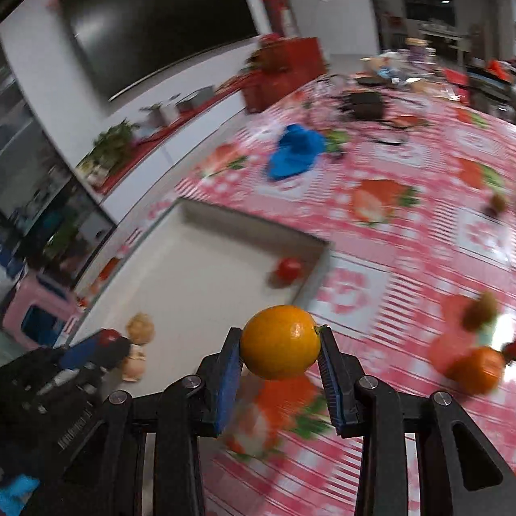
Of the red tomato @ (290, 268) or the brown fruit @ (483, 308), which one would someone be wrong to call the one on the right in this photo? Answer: The red tomato.
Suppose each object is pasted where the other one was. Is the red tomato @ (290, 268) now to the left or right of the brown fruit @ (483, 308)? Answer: Right.
